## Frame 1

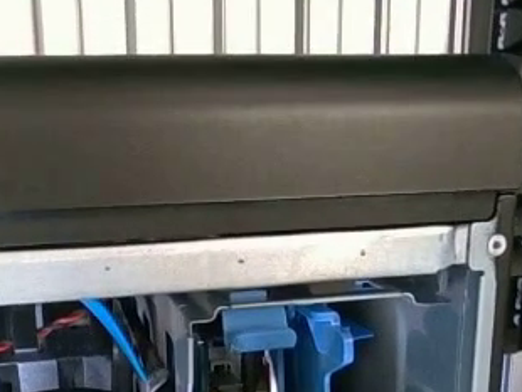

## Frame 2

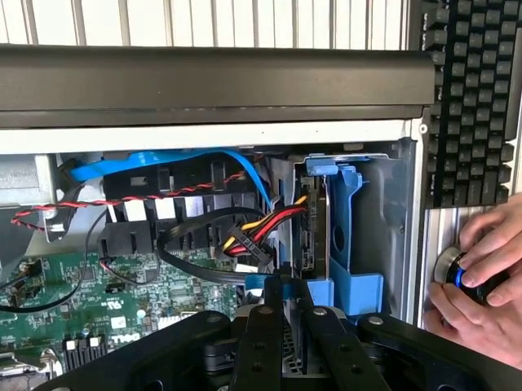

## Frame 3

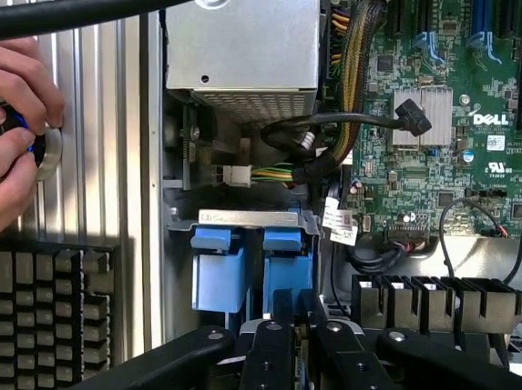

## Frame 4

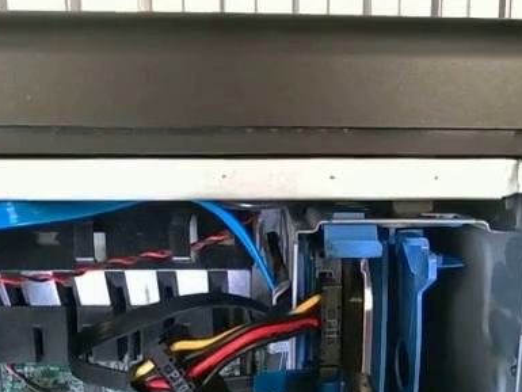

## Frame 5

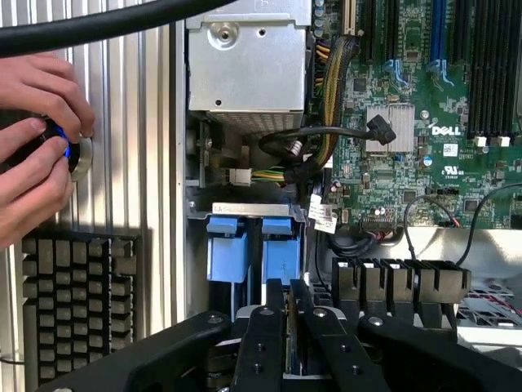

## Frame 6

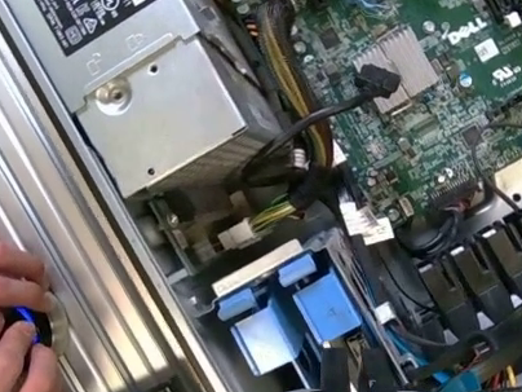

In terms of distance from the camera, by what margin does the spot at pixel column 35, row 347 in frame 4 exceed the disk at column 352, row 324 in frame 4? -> about 2.3 in
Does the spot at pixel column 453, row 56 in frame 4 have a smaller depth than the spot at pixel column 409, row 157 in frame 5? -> yes
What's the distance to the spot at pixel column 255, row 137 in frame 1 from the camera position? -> about 5.5 in
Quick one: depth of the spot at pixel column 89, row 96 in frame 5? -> about 13.8 in
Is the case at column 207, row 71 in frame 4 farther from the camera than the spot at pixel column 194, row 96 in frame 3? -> no
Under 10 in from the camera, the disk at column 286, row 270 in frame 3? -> yes
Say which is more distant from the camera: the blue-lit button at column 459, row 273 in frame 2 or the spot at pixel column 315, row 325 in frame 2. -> the blue-lit button at column 459, row 273 in frame 2
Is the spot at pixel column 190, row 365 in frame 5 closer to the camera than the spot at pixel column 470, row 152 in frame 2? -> yes
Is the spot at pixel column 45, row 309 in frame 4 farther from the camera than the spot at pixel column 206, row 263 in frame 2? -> no
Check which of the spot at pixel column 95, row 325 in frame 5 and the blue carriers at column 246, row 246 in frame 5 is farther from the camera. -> the spot at pixel column 95, row 325 in frame 5
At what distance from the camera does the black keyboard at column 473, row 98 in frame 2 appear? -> about 12.9 in
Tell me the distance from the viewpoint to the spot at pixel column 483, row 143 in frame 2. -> about 13.6 in
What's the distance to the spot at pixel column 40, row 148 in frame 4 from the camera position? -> about 5.5 in
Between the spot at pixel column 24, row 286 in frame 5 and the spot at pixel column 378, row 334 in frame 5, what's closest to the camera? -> the spot at pixel column 378, row 334 in frame 5
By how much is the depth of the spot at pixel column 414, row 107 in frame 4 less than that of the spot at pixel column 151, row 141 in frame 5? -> 8.3 in
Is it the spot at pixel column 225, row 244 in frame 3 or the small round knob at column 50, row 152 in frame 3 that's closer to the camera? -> the spot at pixel column 225, row 244 in frame 3
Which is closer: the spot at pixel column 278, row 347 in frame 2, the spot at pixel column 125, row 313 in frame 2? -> the spot at pixel column 278, row 347 in frame 2
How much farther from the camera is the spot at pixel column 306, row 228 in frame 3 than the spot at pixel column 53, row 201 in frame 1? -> 1.4 in
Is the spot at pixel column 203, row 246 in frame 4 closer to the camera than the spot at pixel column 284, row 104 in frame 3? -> no
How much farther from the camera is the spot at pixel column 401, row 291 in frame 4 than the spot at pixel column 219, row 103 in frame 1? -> 2.4 in
